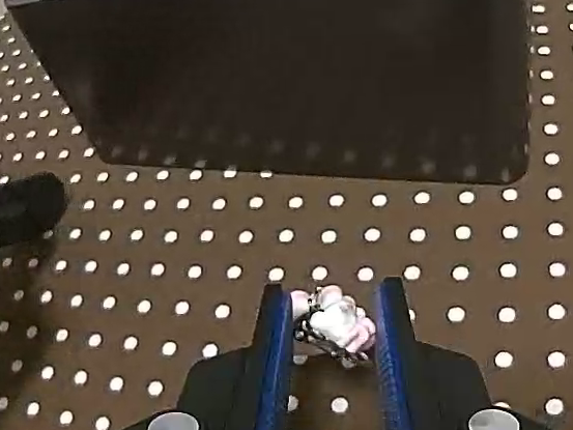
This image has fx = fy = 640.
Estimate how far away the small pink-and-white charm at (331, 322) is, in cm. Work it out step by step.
Physical span ≈ 1.3 cm
Edge pixels: (316, 349), (347, 294)
Apparent span = √((347 − 316)² + (349 − 294)²) = 63 px
Depth = focal length × physical span ÷ apparent span = 640 × 1.3 ÷ 63 = 13.2 cm
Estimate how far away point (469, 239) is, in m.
0.160
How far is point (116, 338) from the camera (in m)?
0.163
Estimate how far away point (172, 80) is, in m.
0.172
